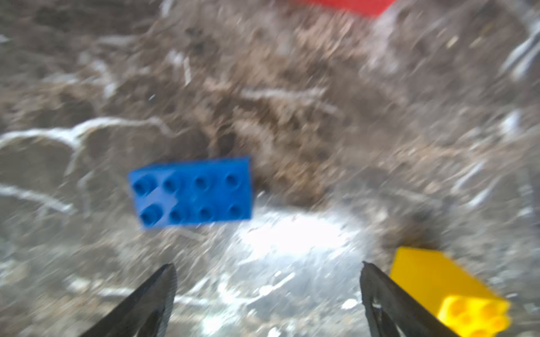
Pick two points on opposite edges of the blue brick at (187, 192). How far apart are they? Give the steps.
Actual span: about 6.3 cm
Edge pixels: (133, 198), (251, 187)
Apparent span = sqrt((251 - 133)^2 + (198 - 187)^2) = 119 px
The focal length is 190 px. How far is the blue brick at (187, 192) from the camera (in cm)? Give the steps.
Distance from the camera = focal length * actual span / apparent span = 190 * 6.3 / 119 = 10.1 cm
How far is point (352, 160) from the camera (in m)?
0.118
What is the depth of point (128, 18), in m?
0.101
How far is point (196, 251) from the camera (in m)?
0.132
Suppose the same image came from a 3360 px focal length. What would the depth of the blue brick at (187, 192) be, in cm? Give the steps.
Distance from the camera = focal length * actual span / apparent span = 3360 * 6.3 / 119 = 177.9 cm
